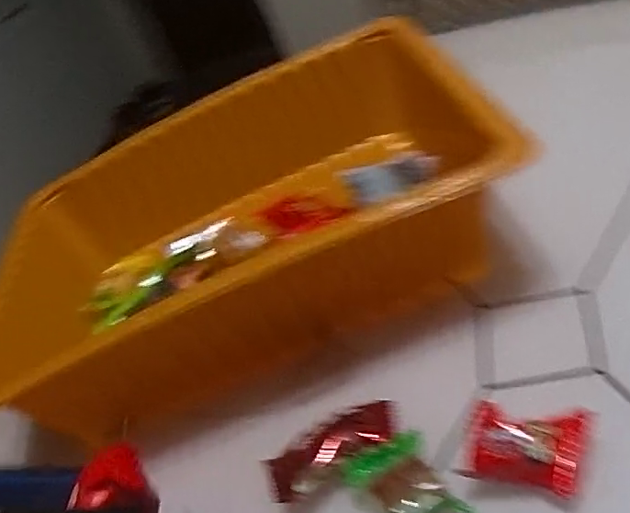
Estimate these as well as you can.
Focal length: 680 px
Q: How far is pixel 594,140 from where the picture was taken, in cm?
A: 35.7cm
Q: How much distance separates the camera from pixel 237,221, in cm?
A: 43.2cm
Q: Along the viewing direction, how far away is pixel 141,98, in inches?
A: 118.4in
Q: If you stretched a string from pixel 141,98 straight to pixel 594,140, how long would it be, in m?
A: 2.890m
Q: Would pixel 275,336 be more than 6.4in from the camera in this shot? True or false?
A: true
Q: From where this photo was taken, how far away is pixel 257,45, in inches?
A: 122.7in
